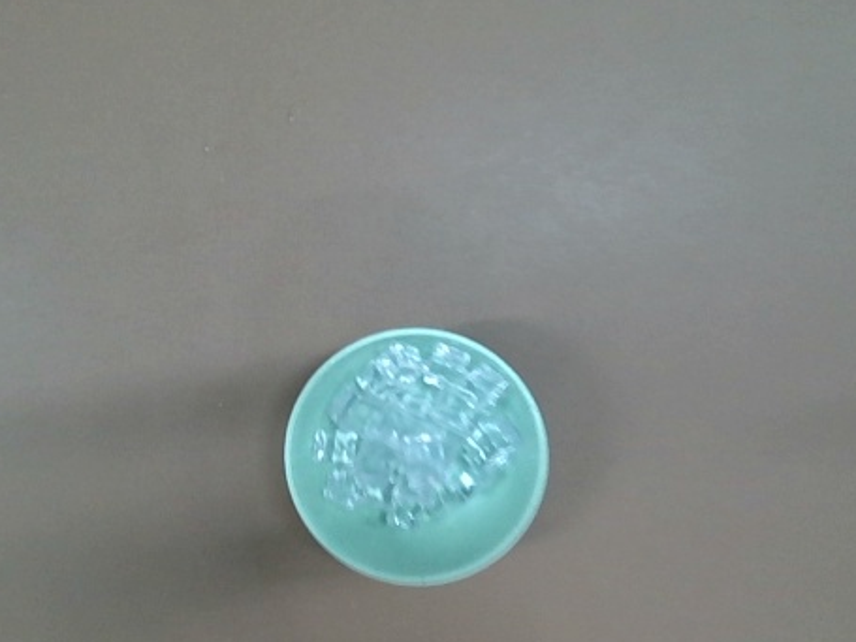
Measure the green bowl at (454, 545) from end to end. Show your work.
Actual size ≈ 13.5 cm
Edge pixels: (285, 456), (548, 456)
Size in the image = 548 − 285 = 263 px
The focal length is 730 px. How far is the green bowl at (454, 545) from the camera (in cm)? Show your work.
Depth = focal length × actual size / size in the image = 730 × 13.5 / 263 = 37.5 cm
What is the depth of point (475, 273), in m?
0.406
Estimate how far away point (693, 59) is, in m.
0.385
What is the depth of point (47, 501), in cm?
43.0
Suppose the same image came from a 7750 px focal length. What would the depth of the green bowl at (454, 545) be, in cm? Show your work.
Depth = focal length × actual size / size in the image = 7750 × 13.5 / 263 = 397.8 cm
